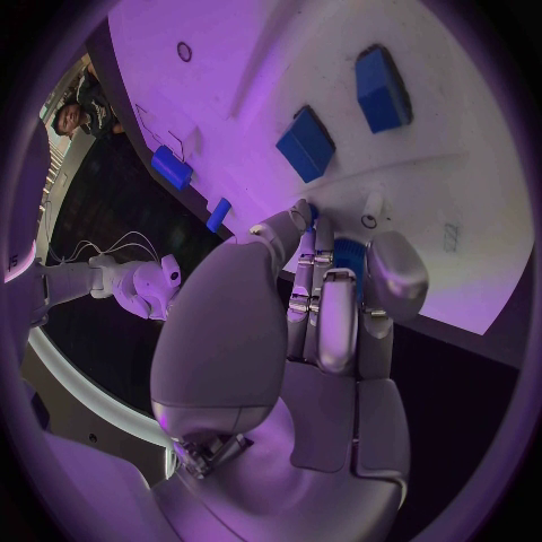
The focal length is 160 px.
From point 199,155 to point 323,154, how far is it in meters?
0.155

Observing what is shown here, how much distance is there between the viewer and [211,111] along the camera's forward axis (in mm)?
84

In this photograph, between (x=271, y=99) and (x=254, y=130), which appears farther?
(x=254, y=130)

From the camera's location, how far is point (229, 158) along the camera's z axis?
0.125 m

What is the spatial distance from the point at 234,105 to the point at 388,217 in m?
0.107

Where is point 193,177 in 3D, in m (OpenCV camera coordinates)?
(-0.129, -0.121, 0.212)

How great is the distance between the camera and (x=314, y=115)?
0.170 feet

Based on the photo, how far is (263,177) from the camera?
120 millimetres

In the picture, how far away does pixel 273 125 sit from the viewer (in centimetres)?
6.7

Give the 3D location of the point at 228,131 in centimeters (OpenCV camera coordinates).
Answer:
(-3.4, -8.5, 9.6)

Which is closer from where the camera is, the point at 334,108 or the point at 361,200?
the point at 334,108

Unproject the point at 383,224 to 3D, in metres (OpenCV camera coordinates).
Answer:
(0.072, -0.025, 0.083)

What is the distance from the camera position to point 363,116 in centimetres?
4.1

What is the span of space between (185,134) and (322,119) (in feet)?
0.404

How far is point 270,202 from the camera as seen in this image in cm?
15.1

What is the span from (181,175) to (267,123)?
176 millimetres

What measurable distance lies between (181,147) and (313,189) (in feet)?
0.406

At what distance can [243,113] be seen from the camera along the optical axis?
0.248ft

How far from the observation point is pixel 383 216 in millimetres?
79

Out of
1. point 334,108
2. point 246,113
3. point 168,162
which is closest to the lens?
point 334,108

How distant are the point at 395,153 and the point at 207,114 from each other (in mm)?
125

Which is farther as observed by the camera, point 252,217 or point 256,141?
point 252,217

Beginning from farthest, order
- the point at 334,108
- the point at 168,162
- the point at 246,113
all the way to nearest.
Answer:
1. the point at 168,162
2. the point at 246,113
3. the point at 334,108
